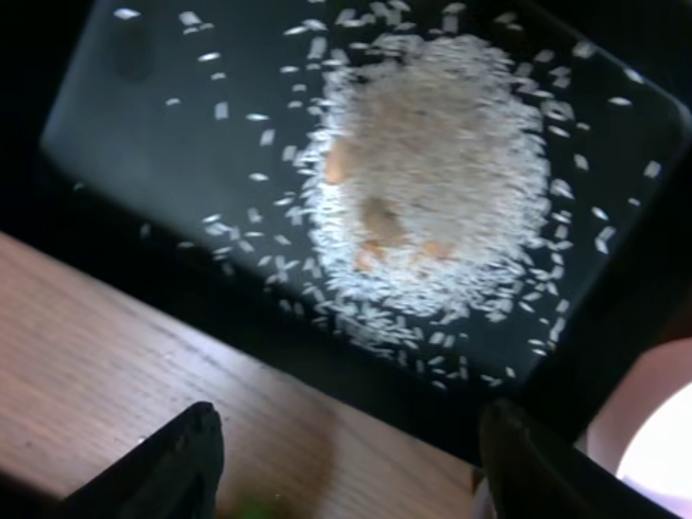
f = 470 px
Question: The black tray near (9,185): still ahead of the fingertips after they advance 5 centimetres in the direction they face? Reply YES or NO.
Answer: YES

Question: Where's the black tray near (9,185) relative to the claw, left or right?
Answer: For the black tray near (9,185), it's left.

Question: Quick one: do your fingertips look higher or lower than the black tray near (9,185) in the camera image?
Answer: In the camera image, the fingertips appear lower than the black tray near (9,185).

